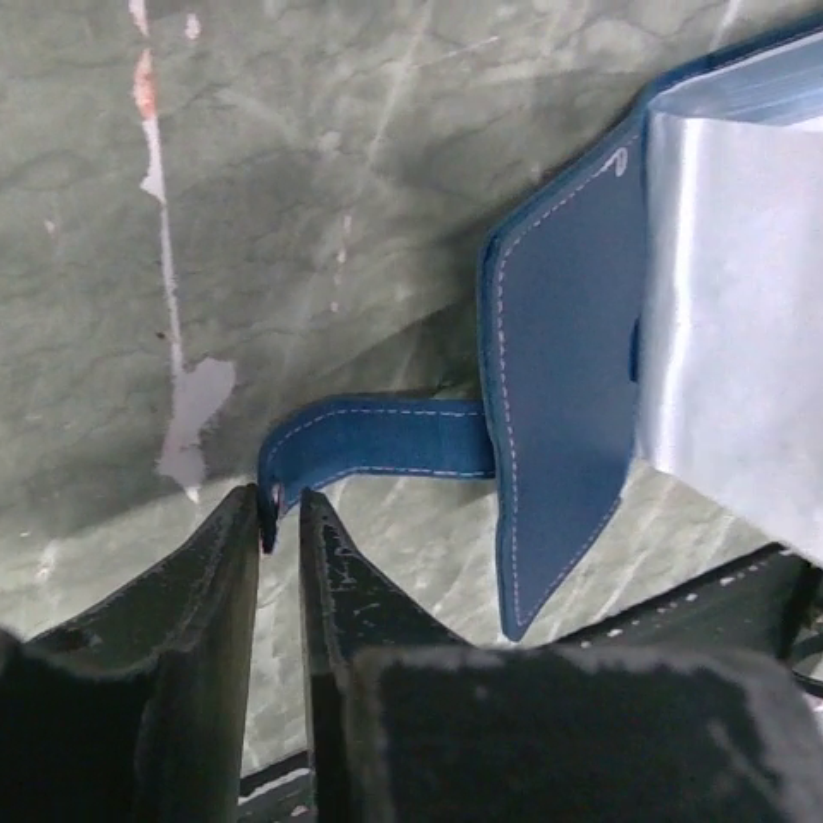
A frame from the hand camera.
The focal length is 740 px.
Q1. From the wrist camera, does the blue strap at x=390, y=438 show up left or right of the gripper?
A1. right

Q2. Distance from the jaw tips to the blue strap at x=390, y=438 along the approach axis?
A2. 1.9 centimetres

